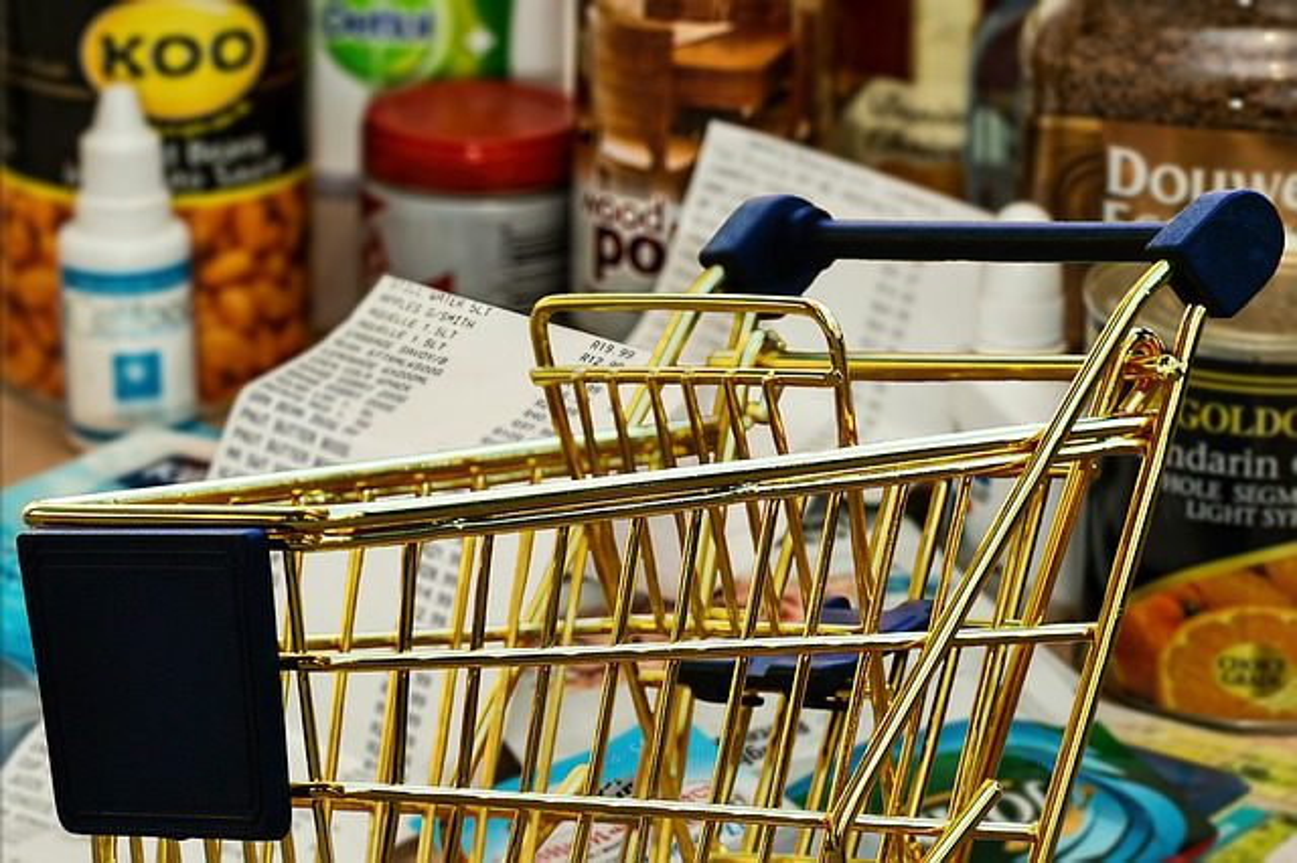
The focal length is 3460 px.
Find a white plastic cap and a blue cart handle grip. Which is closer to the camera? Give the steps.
White plastic cap: at (1020, 300), depth ≈ 69.0 cm
Blue cart handle grip: at (1190, 244), depth ≈ 49.5 cm
Depths: 49.5 < 69.0
Closer to the camera: blue cart handle grip
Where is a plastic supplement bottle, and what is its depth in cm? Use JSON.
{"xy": [124, 284], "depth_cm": 76.8}
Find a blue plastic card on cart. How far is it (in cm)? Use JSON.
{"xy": [161, 679], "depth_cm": 48.0}
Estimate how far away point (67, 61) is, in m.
0.779
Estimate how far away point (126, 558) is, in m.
0.475
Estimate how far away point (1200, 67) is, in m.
0.686
